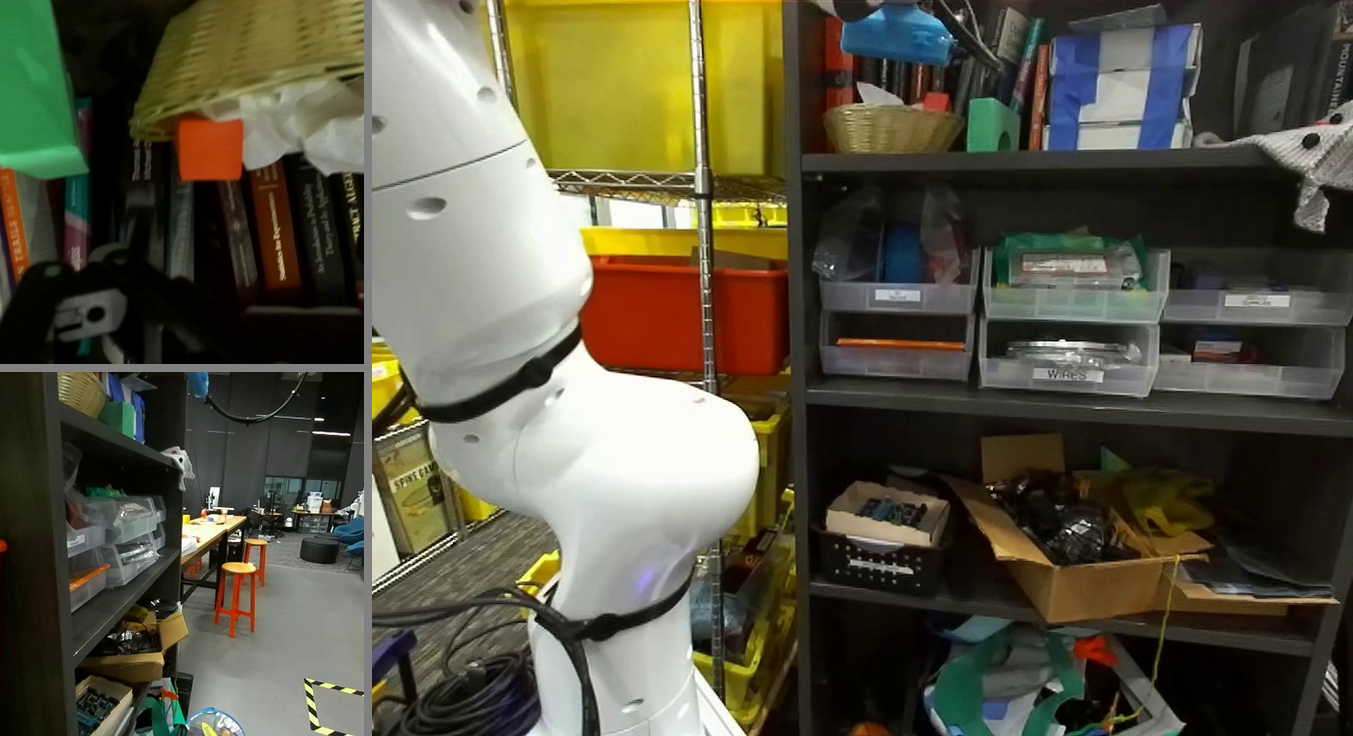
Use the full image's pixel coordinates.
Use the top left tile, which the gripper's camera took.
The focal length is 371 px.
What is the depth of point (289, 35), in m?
0.153
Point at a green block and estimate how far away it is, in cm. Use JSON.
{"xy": [22, 91], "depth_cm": 15.5}
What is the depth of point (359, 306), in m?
0.294
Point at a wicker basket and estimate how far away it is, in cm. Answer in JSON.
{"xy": [297, 56], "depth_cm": 14.7}
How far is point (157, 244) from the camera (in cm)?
30.3
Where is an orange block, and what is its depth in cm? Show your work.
Position in the image: (210, 150)
Edges: (175, 148), (242, 148)
Size in the image = 242 − 175 = 67 px
Real size ≈ 3.7 cm
Depth = focal length × real size / size in the image = 371 × 3.7 / 67 = 20.5 cm
